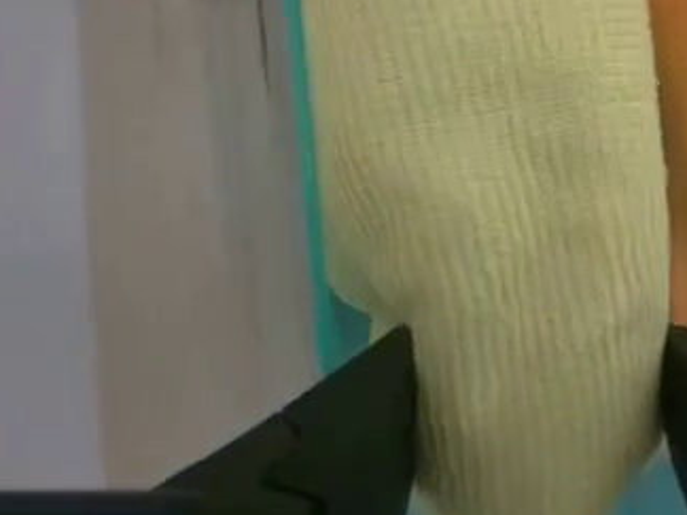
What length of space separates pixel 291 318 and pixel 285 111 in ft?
0.164

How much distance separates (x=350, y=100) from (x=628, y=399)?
0.189 ft

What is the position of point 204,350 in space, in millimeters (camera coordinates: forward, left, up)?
(168, 31, -21)

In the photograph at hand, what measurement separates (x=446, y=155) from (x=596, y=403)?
1.59 inches

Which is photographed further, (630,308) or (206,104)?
(206,104)

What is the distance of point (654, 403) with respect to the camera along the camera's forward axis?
0.092 metres

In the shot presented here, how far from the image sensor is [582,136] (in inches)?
3.79

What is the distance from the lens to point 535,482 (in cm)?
9.2

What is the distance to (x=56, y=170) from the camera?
0.164 metres

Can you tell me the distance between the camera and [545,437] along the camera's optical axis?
9.1 cm

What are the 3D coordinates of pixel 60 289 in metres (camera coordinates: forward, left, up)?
(0.164, 0.060, -0.007)

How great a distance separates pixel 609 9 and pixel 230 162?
9.8 centimetres

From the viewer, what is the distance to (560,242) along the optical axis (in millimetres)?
93

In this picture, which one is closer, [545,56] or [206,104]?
[545,56]

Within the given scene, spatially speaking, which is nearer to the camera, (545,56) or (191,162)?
(545,56)

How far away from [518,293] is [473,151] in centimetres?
2.1

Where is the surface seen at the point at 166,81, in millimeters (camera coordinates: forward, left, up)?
(167, 40, 41)

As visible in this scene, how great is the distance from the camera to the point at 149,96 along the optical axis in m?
0.167

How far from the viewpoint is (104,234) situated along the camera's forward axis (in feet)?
0.542

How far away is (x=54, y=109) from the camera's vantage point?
16.4cm

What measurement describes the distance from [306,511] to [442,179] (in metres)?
0.053
